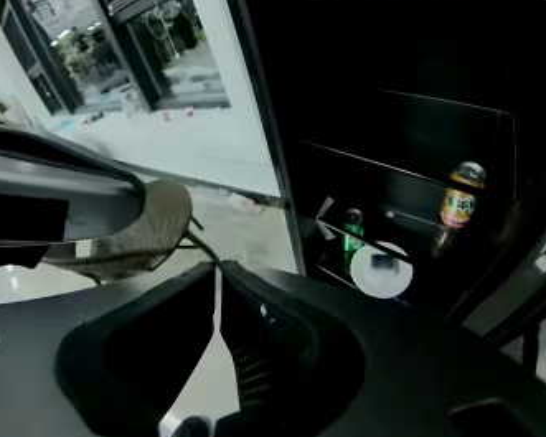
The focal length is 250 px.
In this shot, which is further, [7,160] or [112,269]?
[112,269]

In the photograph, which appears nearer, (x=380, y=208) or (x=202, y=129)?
(x=380, y=208)

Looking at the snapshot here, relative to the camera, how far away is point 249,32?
239 mm

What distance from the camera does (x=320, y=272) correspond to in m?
0.725

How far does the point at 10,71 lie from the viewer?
1567 millimetres

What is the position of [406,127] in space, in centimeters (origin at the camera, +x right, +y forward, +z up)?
(27.6, 47.0, 16.6)

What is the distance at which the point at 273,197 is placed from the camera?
44.32 inches

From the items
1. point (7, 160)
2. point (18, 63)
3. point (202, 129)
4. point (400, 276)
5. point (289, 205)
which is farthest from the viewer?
point (18, 63)

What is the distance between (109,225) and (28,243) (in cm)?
3.4

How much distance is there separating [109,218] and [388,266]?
0.650m

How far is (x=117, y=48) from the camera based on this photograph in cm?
104.1

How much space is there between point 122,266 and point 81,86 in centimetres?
237.5

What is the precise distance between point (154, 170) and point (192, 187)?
1.056 ft

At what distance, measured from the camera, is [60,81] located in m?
1.748

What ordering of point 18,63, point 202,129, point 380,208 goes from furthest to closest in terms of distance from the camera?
point 18,63, point 202,129, point 380,208

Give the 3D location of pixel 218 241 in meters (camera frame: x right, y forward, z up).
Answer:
(-0.239, 1.130, -0.109)

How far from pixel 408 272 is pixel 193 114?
3.790 ft

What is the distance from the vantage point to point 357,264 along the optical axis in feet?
2.156

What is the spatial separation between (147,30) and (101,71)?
862 millimetres

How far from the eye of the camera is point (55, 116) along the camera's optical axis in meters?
2.169

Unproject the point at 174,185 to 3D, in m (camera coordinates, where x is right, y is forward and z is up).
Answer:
(-0.340, 0.819, 0.104)

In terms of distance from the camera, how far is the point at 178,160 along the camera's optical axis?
1.247 metres

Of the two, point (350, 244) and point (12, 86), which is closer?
point (350, 244)
